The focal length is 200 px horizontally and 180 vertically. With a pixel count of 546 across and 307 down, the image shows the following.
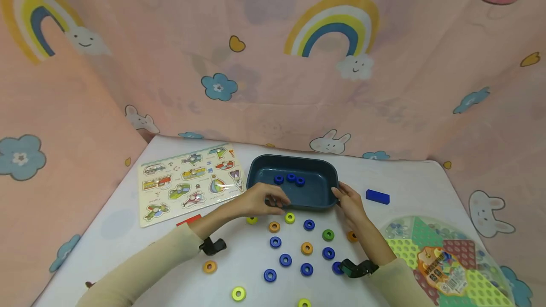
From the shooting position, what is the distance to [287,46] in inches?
15.79

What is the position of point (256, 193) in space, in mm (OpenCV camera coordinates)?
(-32, 88, 409)

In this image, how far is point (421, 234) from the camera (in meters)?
0.515

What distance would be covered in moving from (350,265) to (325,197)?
7.79 inches

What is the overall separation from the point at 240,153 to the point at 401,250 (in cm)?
53.1

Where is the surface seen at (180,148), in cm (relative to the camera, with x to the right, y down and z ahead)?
(-31.5, -2.2, 69.1)

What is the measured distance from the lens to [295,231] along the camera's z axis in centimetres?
52.1

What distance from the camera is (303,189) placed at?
0.604 meters

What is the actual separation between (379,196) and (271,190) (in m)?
0.364

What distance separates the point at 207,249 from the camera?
403mm

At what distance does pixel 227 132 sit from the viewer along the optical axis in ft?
2.124

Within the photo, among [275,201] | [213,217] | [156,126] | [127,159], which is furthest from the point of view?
[156,126]

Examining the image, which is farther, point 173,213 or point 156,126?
point 156,126

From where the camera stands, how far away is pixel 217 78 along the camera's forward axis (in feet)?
1.536

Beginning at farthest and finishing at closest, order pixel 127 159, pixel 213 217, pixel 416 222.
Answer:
1. pixel 127 159
2. pixel 416 222
3. pixel 213 217

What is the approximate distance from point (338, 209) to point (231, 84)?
466mm

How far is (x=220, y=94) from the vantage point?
19.75 inches

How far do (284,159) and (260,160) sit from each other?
7.5cm

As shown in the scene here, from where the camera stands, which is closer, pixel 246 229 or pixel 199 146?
pixel 246 229

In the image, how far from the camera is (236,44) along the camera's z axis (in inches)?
16.04

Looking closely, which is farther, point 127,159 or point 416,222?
point 127,159

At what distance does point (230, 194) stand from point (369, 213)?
0.397 meters

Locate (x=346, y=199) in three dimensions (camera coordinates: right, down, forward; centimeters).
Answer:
(17.5, 11.9, 47.4)
